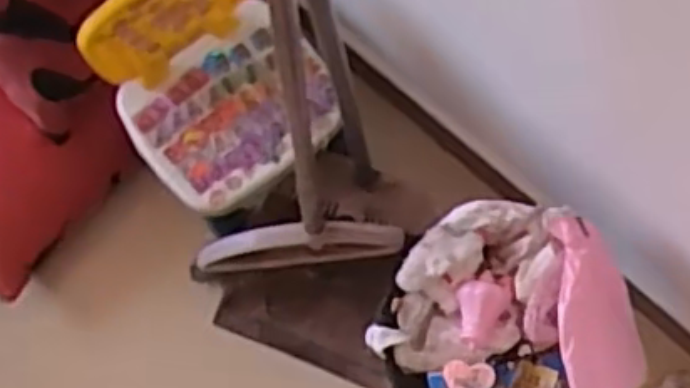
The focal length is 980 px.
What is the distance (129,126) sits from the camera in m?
1.209

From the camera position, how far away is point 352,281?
1.195 metres

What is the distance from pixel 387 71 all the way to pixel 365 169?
16.3 centimetres

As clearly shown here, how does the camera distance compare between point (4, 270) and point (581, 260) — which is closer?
point (581, 260)

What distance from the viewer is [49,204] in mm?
1292

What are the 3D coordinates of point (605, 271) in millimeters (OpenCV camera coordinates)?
(270, 81, 991)

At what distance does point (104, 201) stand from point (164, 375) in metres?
0.268

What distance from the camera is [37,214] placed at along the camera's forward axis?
1.285 m

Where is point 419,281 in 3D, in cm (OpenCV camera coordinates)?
(7.9, 9.3, 102.2)

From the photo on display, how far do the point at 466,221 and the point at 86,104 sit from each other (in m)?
0.516

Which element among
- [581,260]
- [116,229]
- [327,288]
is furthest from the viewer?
[116,229]

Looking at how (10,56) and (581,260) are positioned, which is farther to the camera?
(10,56)

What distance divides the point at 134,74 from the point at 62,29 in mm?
108

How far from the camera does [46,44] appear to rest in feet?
3.990

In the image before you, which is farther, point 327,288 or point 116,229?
point 116,229

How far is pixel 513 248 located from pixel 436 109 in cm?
33.8

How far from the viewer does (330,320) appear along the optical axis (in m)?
1.206

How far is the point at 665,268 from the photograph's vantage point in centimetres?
114.1

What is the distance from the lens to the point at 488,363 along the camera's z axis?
1.008 metres

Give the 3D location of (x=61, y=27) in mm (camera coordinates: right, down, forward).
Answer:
(-331, -194, 1199)

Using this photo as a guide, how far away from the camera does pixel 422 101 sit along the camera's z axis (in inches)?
51.22

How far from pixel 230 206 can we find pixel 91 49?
24.0 cm

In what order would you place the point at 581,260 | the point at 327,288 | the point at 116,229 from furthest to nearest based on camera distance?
the point at 116,229
the point at 327,288
the point at 581,260
